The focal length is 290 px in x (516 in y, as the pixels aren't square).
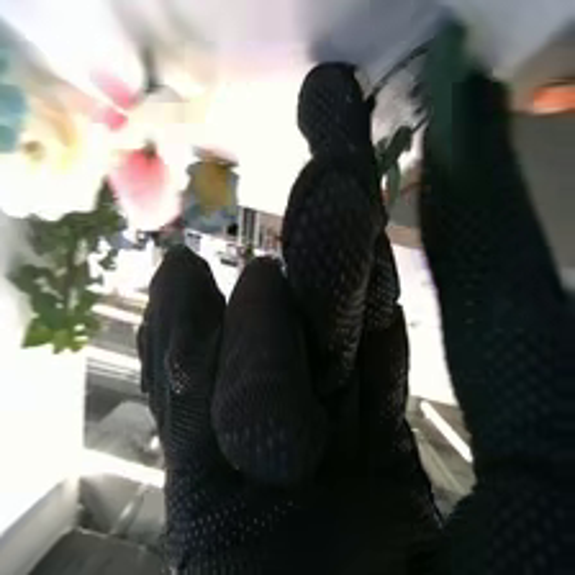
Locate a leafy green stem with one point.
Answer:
(62,275)

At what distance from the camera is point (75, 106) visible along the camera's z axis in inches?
5.62

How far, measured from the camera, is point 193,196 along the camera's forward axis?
0.693 ft

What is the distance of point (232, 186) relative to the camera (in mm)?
219

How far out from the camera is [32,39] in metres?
0.11

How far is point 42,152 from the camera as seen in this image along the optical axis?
13.7cm

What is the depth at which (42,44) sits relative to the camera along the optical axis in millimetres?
112

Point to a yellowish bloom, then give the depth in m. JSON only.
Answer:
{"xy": [214, 186], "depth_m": 0.213}

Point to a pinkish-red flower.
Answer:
(145,183)
